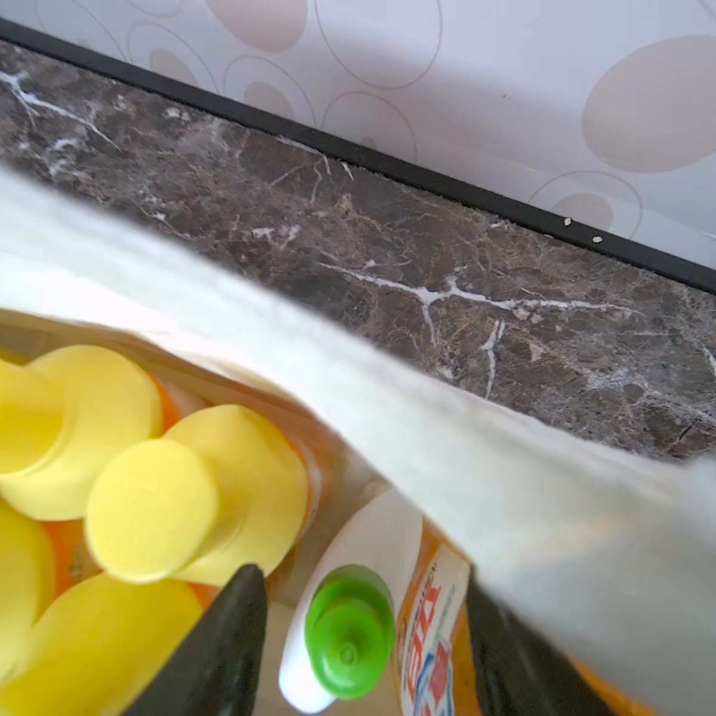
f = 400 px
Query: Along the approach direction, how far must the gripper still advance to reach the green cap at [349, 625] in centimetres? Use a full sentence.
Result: To be level with the green cap at [349, 625], the gripper must still advance 0.9 centimetres.
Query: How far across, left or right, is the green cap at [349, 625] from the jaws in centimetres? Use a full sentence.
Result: The arm's lateral step to align the jaws with the green cap at [349, 625] is 0.5 centimetres to the left.
